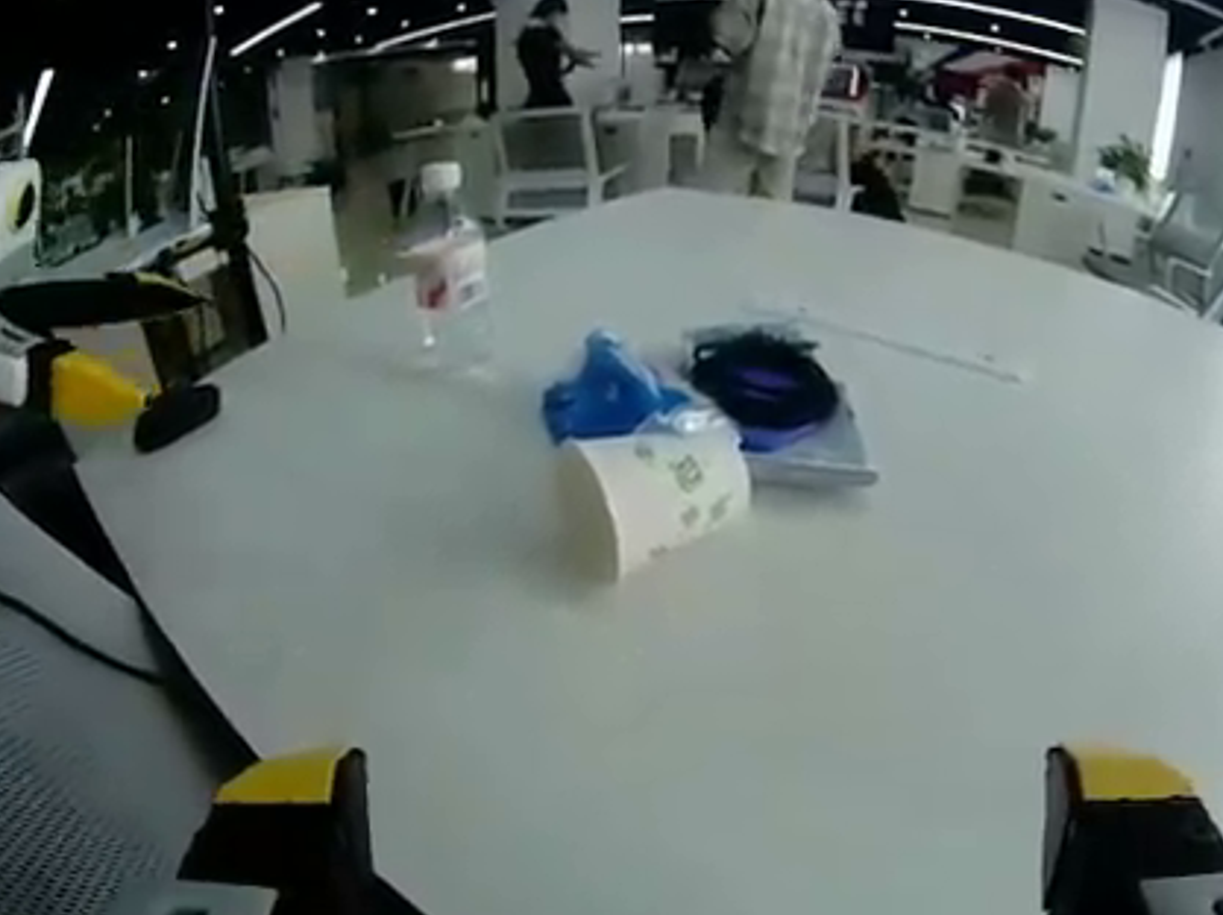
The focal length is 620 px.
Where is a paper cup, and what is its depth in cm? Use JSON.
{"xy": [643, 494], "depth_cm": 28.9}
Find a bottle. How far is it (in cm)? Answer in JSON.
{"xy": [447, 250], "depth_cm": 41.9}
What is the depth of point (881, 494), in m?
0.376
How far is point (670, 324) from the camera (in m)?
0.583
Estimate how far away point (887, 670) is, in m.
0.268
